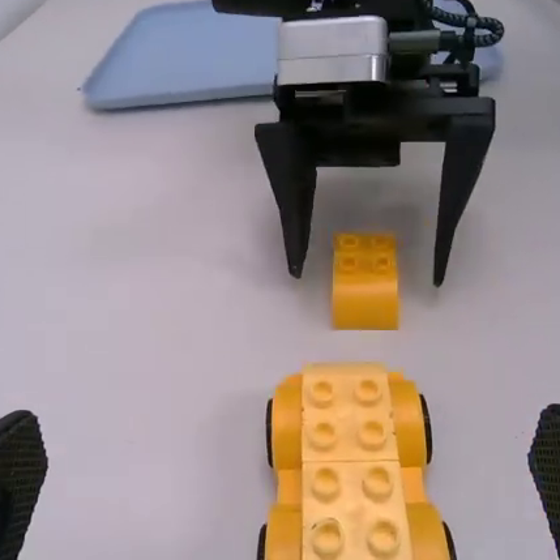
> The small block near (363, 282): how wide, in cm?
3.1 cm.
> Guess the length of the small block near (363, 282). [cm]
5.0 cm.
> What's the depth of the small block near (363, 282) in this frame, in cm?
24.5 cm.
